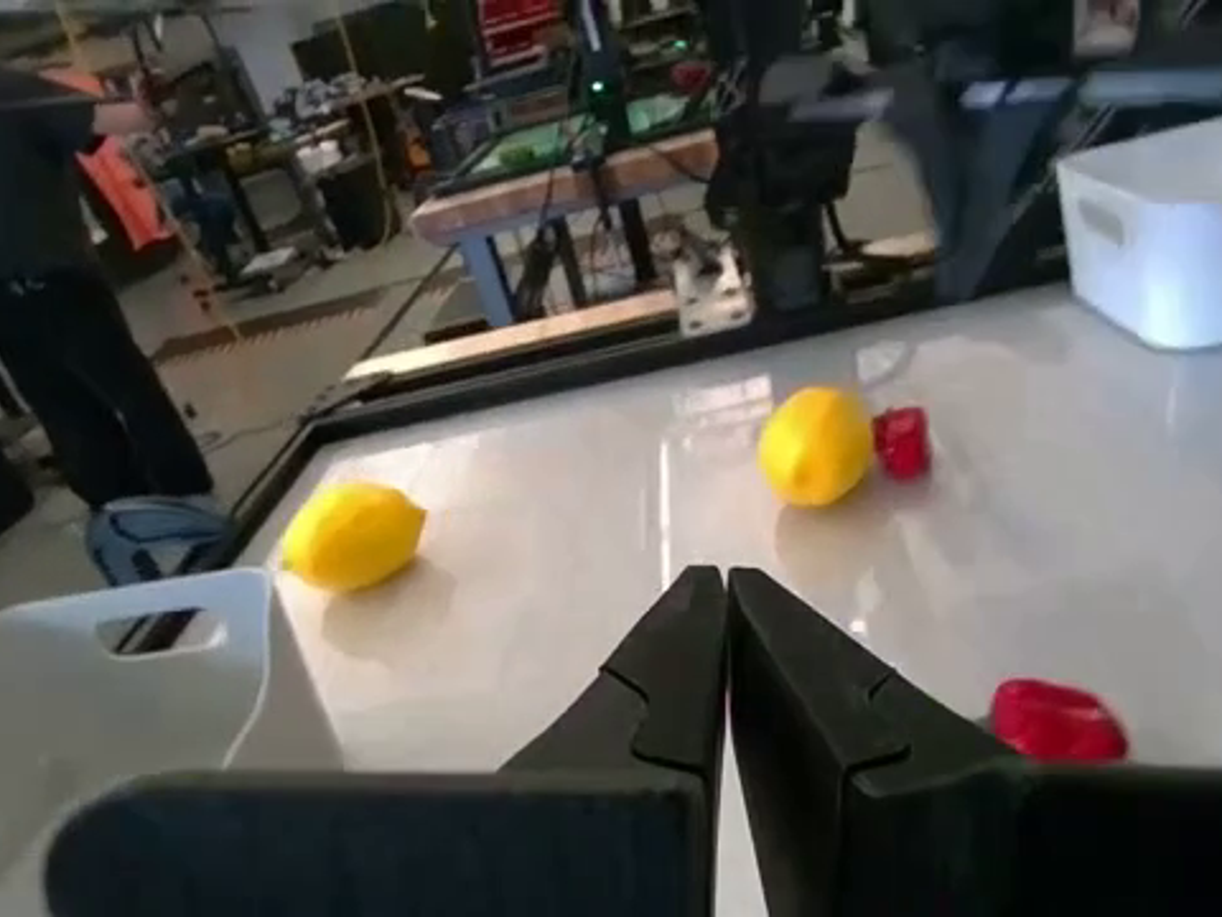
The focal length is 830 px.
The yellow fruit at (x=815, y=449) is roughly 0.051 m across.
The scene depth at the yellow fruit at (x=815, y=449) is 0.364 m.
